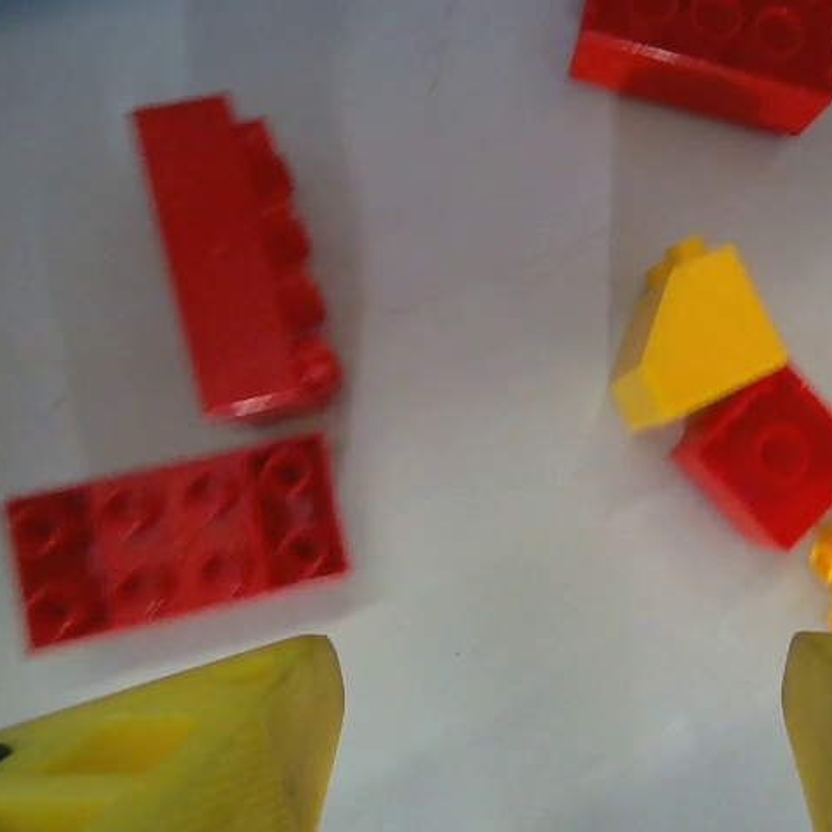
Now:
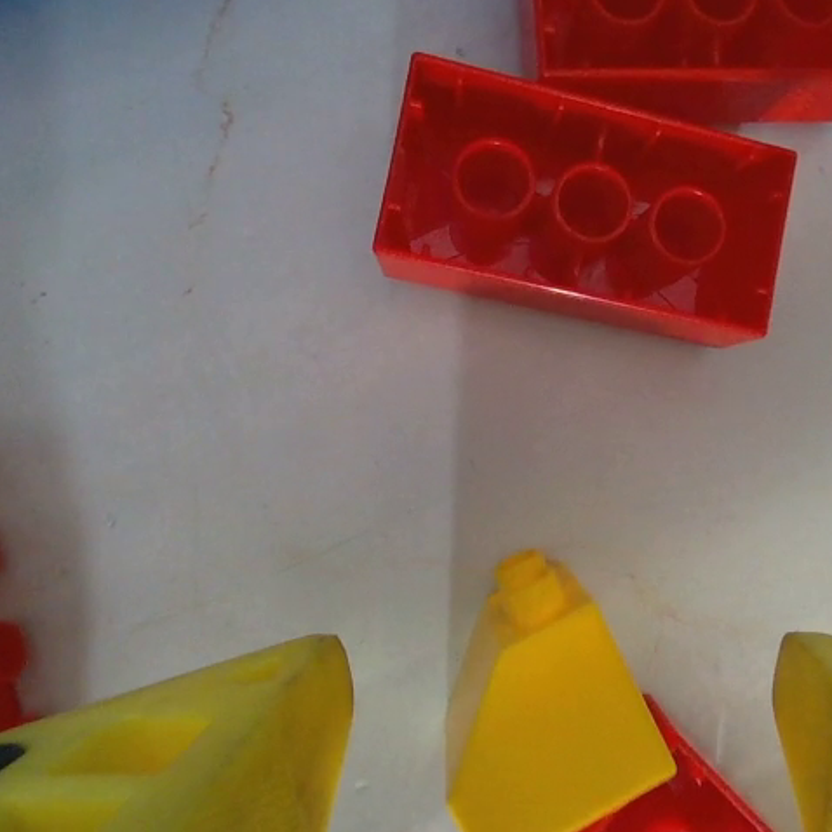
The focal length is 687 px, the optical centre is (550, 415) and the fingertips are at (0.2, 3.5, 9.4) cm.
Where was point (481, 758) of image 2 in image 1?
[659, 335]
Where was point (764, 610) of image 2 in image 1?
out of view
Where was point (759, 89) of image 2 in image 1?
out of view
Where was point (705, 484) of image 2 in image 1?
[787, 238]
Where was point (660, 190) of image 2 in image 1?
[760, 9]
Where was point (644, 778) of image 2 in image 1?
[767, 359]
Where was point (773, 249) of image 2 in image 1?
out of view
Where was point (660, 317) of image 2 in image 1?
[761, 89]
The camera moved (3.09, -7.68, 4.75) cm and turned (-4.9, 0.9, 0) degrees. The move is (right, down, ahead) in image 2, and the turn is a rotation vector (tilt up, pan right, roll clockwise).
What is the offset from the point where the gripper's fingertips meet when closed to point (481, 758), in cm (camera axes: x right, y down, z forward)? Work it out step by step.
Same point in image 1: (659, 335)
Lens distortion: small
With the camera's turn undone = (659, 335) rotated by (4.9, -0.9, 0) degrees = (649, 275)
Parallax in y = 275 − 758 = -483 px
Pixels from centre = 275 − 415 = -140 px
Depth = (focal length × move down − pixels from centre × move ahead) ÷ parallax = (687 × (-7.68) − (-140) × 4.75) ÷ (-483) = (-5276.16 − (-665)) ÷ (-483) = -4611.16 ÷ (-483) = 9.5 cm
Right of the camera = (x − centre x) × depth ÷ focal length = (481 − 550) × 9.5 ÷ 687 = -1.0 cm
Down from the camera = (y − centre y) × depth ÷ focal length = (758 − 415) × 9.5 ÷ 687 = 4.7 cm
From the fingertips = (right, down, depth) − fingertips = (-1.0, 4.7, 9.5) − (0.2, 3.5, 9.4) = (-1.2, 1.2, 0.1) cm
Between the fingers? maybe
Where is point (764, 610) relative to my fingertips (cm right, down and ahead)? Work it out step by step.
Same point in image 1: out of view, so can't triangulate
Estimated depth ≈ 13.5 cm
Right of the camera = (x − centre x) × depth ÷ focal length = (764 − 550) × 13.5 ÷ 687 = 4.2 cm
Down from the camera = (y − centre y) × depth ÷ focal length = (610 − 415) × 13.5 ÷ 687 = 3.8 cm
From the fingertips = (right, down, depth) − fingertips = (4.2, 3.8, 13.5) − (0.2, 3.5, 9.4) = (4.0, 0.3, 4.1) cm
Between the fingers? no
